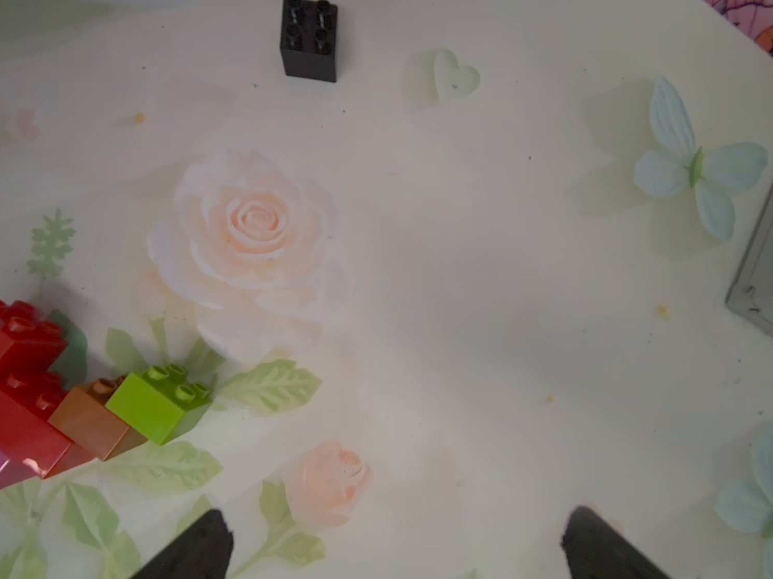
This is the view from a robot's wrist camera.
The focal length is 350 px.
Does the black lego brick appear on the left or right relative to the tool tip? Answer: left
Tool tip moves 300 millimetres along its heading. Still short of the black lego brick afterwards? Answer: no
Up or down, in the image from the gripper's camera, to point the fingers at the black lego brick? Answer: up
